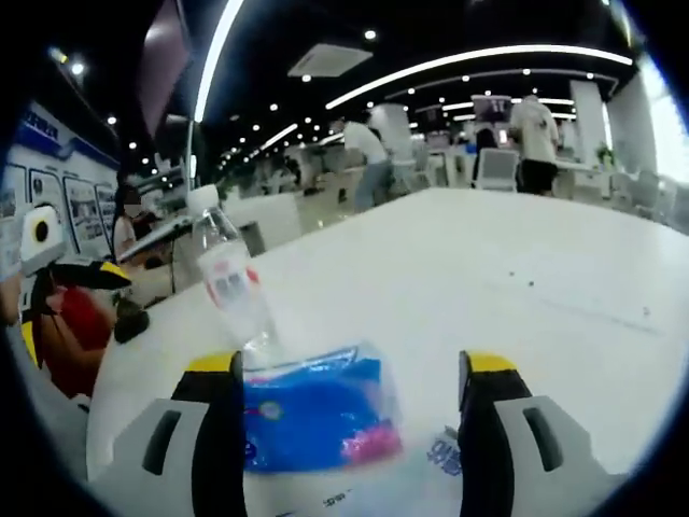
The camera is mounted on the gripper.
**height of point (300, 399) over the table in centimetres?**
2.7 cm

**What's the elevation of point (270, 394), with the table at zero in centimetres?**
3.1 cm

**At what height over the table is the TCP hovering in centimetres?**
5.5 cm

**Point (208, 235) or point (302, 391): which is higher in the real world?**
Point (208, 235)

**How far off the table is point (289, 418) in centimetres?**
1.7 cm

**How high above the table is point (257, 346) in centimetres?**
0.0 cm

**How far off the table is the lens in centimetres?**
15.5 cm

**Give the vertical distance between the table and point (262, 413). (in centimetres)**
1.9 cm

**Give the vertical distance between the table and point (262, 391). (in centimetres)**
3.3 cm

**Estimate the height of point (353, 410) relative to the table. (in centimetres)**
1.9 cm

